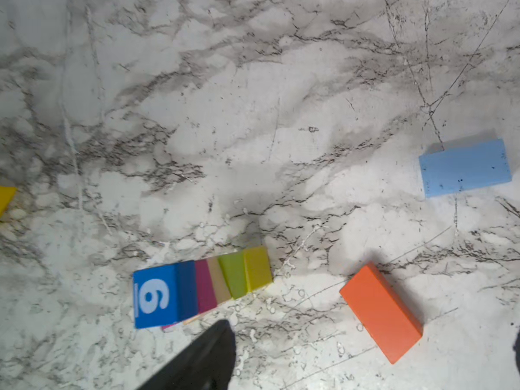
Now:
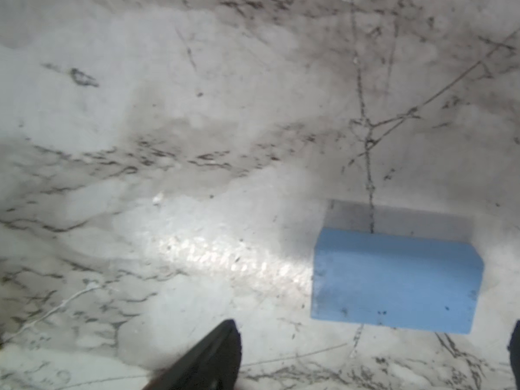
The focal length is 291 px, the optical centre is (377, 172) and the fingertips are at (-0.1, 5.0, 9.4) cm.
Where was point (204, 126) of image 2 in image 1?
[360, 131]
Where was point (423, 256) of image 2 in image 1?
[471, 146]
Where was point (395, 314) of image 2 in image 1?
[467, 179]
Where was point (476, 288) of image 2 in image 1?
[504, 152]
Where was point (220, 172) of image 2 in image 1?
[368, 149]
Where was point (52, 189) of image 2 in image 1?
[300, 181]
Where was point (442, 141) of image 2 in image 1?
[463, 100]
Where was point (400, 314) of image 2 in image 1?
[469, 177]
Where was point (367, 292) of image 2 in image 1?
[449, 171]
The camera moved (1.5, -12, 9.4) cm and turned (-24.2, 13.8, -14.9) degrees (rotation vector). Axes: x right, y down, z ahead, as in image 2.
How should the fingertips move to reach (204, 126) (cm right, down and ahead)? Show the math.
Same point in image 1: (360, 131)
Lens distortion: small
Corrected for the turn = (360, 131) rotated by (24.2, -13.8, 14.9) degrees = (310, -30)
Shift in y = -30 - 126 = -156 px
Pixels from centre = -30 - 172 = -202 px
Depth = (focal length · move down - pixels from centre · move ahead) / shift = (291 · (-12) - (-202) · 9.4) / (-156) = (-3492 - (-1898.8)) / (-156) = -1593.2 / (-156) = 10.2 cm
Right of the camera = (x - centre x) · depth / focal length = (204 - 377) · 10.2 / 291 = -6.1 cm
Down from the camera = (y - centre y) · depth / focal length = (126 - 172) · 10.2 / 291 = -1.6 cm
From the fingertips = (right, down, depth) - fingertips = (-6.1, -1.6, 10.2) - (-0.1, 5.0, 9.4) = (-6.0, -6.6, 0.8) cm
Would the fingertips close on that exact spot? no
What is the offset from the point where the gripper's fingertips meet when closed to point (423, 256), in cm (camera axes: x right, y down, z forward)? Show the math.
Same point in image 1: (471, 146)
Lens distortion: small
Corrected for the turn = (471, 146) rotated by (24.2, -13.8, 14.9) degrees = (425, 34)
Shift in y = 34 - 256 = -222 px
Pixels from centre = 34 - 172 = -138 px
Depth = (focal length · move down - pixels from centre · move ahead) / shift = (291 · (-12) - (-138) · 9.4) / (-222) = (-3492 - (-1297.2)) / (-222) = -2194.8 / (-222) = 9.9 cm
Right of the camera ≈ 1.6 cm
Down from the camera ≈ 2.7 cm
From the fingertips = (right, down, depth) - fingertips = (1.6, 2.7, 9.9) - (-0.1, 5.0, 9.4) = (1.7, -2.3, 0.5) cm
Would the fingertips close on that exact spot? no
